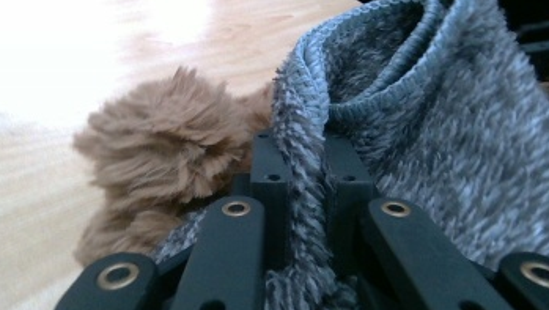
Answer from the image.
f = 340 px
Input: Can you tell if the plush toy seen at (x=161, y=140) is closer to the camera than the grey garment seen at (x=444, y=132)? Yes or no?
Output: no
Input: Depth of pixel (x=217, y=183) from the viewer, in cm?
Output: 14.3 centimeters
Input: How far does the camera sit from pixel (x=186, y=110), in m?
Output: 0.154 meters
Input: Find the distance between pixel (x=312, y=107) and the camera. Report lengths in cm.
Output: 10.5 centimeters
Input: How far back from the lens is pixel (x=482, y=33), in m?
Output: 0.117 meters
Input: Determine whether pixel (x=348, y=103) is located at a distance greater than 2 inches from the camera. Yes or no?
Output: yes
